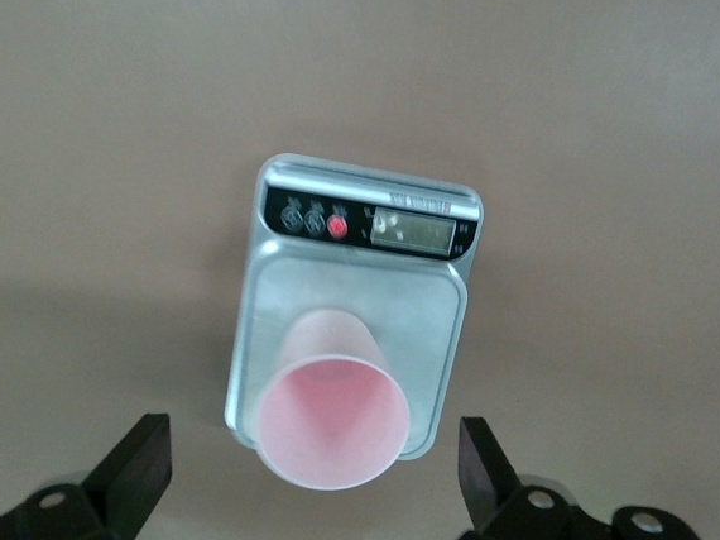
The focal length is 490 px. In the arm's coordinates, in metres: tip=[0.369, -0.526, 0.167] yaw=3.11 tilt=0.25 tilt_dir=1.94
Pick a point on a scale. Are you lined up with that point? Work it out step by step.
Scale: at (370, 243)
Going straight down, the gripper lands at: (306, 264)
Error right in the image ≈ 0.043 m
Error up in the image ≈ 0.009 m
Image right, in the arm's axes = (cos(yaw), sin(yaw)) = (cos(3.11), sin(3.11)) = (-1.000, 0.032)
Image up, in the arm's axes = (-sin(yaw), cos(yaw)) = (-0.032, -1.000)
Move = error right × image right + error up × image up = 0.043 × (-1.000, 0.032) + 0.009 × (-0.032, -1.000) = (-0.043, -0.008) m
Target = tip + move = (0.369, -0.526) + (-0.043, -0.008) = (0.326, -0.534) m
Distance to move = √((-0.043)² + (-0.008)²) = 0.044 m
Lined up (within 0.02 m)? 0.044 ≥ 0.02, so no
